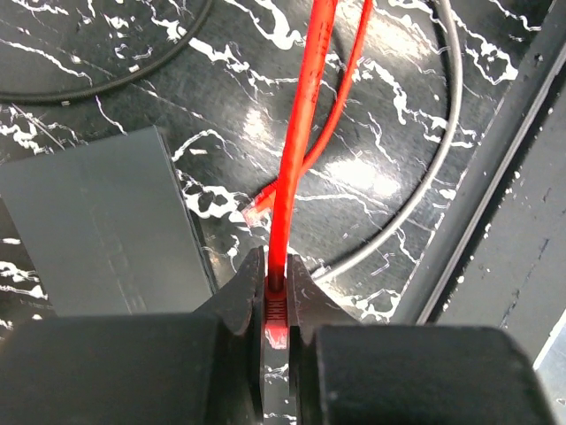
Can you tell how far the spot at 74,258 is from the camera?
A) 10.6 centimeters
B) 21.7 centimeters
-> B)
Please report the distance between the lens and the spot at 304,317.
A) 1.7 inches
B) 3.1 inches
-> B)
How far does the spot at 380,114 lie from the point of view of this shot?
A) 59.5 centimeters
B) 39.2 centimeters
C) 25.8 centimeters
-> C)
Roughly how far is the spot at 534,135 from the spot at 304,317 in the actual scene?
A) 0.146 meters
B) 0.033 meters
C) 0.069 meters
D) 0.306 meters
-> D)
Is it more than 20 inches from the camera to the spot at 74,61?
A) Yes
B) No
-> B)
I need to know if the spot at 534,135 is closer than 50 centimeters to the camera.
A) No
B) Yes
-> B)
